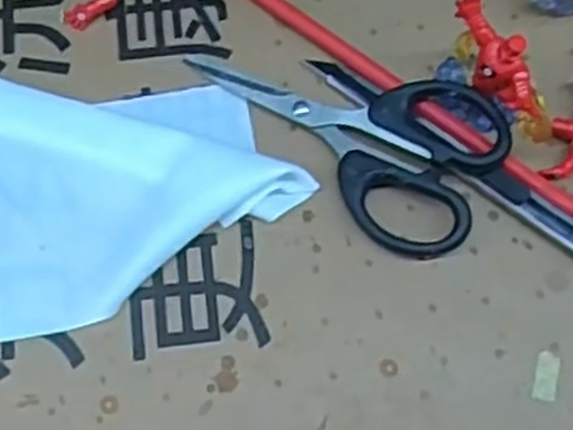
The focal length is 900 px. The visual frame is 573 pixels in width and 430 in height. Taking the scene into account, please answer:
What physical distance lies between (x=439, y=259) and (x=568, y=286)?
4.8 cm

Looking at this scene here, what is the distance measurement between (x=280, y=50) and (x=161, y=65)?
0.162 feet

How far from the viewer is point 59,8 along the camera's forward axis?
37.9 cm

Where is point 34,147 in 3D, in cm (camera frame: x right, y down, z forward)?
(-9.8, -2.6, 34.7)

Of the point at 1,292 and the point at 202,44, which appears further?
the point at 202,44

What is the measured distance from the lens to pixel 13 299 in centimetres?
32.9

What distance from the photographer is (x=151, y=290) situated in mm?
333

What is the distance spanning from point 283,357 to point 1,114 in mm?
145

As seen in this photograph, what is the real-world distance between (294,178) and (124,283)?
7.5 cm

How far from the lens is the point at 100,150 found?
34.6 cm

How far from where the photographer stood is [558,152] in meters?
0.36

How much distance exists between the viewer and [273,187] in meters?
0.34

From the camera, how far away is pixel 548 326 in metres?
0.33

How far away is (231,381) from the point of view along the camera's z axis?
321mm

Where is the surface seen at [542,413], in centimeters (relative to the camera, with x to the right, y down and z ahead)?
(8.9, 6.9, 32.2)

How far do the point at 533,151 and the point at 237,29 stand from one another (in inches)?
5.15

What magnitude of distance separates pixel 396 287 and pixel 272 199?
57 millimetres

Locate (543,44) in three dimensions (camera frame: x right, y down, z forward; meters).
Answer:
(0.108, -0.071, 0.382)

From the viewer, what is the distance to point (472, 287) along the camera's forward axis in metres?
0.34
